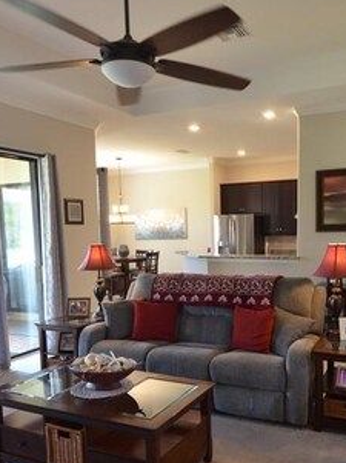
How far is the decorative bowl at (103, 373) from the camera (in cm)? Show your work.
Endpoints: (69, 366), (137, 366)
True size ≈ 38.0 cm
Size in the image = 137 − 69 = 68 px
Focal length ≈ 430 px
Depth = focal length × true size ÷ size in the image = 430 × 38.0 ÷ 68 = 240.3 cm
